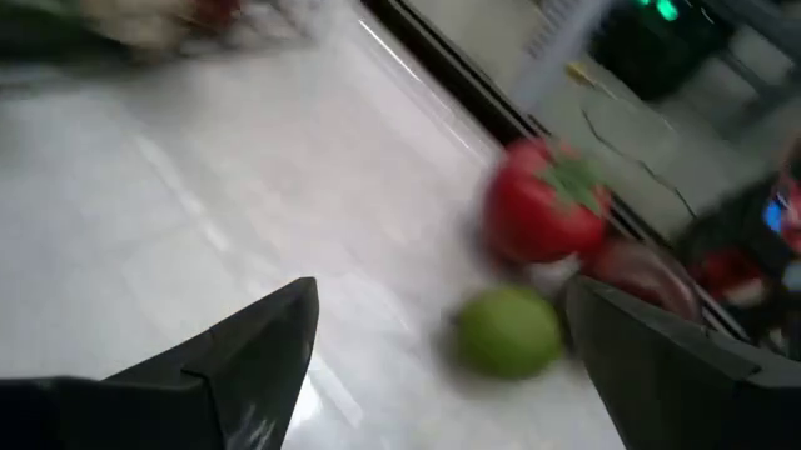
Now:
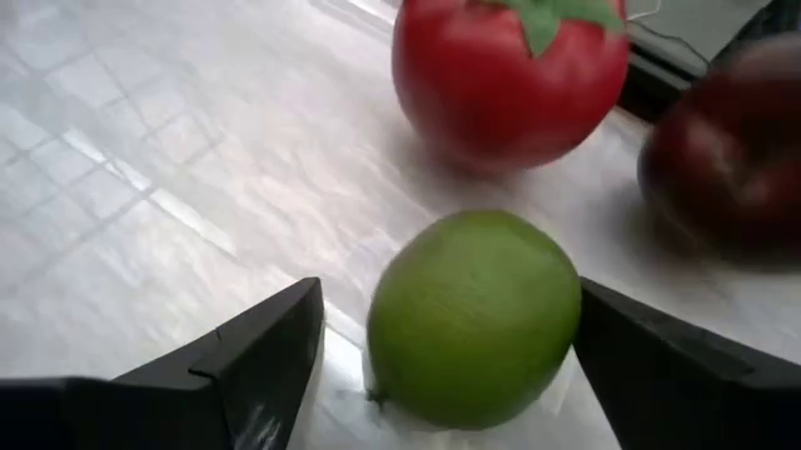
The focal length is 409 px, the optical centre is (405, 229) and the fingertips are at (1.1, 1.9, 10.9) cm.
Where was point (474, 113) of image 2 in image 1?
[520, 228]
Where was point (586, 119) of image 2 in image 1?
[572, 249]
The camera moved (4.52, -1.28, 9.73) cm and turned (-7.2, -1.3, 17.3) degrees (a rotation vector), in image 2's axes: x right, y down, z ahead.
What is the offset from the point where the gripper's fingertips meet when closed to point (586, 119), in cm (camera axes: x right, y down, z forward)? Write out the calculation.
Match in image 1: (572, 249)
Lens distortion: small
Corrected for the turn = (572, 249) rotated by (7.2, 1.3, -17.3) degrees = (575, 145)
Parallax in y = 145 − 119 = 26 px
Pixels from centre = 145 − 229 = -84 px
Depth = (focal length × move down − pixels from centre × move ahead) ÷ parallax = (409 × (-1.28) − (-84) × 9.73) ÷ 26 = (-523.52 − (-817.32)) ÷ 26 = 293.8 ÷ 26 = 11.3 cm
Right of the camera = (x − centre x) × depth ÷ focal length = (586 − 405) × 11.3 ÷ 409 = 5.0 cm
Down from the camera = (y − centre y) × depth ÷ focal length = (119 − 229) × 11.3 ÷ 409 = -3.0 cm
Offset = (right, down, depth) − fingertips = (5.0, -3.0, 11.3) − (1.1, 1.9, 10.9) = (3.9, -4.9, 0.4) cm
Would the fingertips close on that exact spot? no
